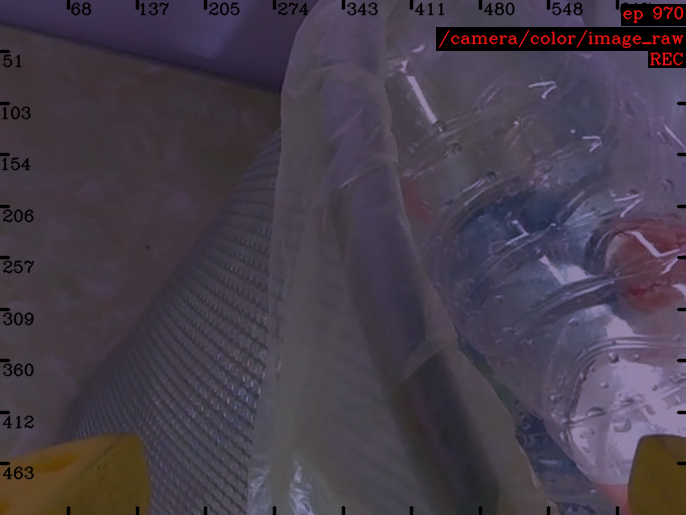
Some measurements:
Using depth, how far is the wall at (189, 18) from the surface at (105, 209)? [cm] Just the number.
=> 16.2
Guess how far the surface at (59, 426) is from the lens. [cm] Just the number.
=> 31.6
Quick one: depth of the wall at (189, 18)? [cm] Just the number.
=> 45.0
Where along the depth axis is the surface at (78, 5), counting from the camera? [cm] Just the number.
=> 41.5
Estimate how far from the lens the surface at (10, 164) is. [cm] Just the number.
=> 35.9
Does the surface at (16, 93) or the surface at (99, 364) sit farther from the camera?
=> surface at (16, 93)
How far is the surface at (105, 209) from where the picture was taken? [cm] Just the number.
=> 38.2
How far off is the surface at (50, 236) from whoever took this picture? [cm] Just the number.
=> 35.5
